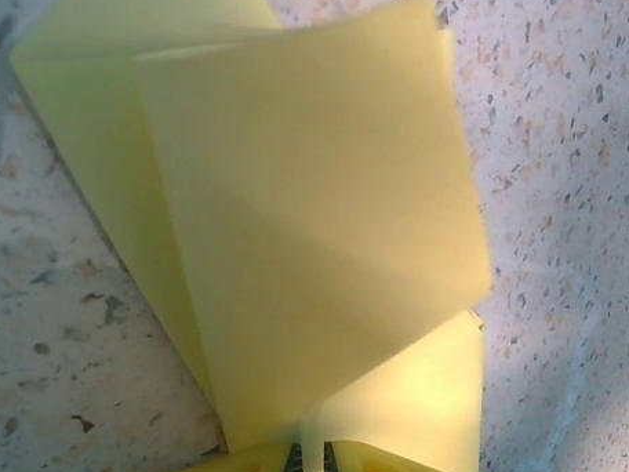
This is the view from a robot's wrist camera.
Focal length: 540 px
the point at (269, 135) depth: 7.1 centimeters
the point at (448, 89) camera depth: 9.1 centimeters
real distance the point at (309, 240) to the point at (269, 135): 1.7 centimeters
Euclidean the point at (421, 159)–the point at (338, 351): 3.4 centimeters
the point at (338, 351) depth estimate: 8.7 centimeters
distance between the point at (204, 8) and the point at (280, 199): 2.5 centimeters
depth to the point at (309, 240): 7.9 centimeters
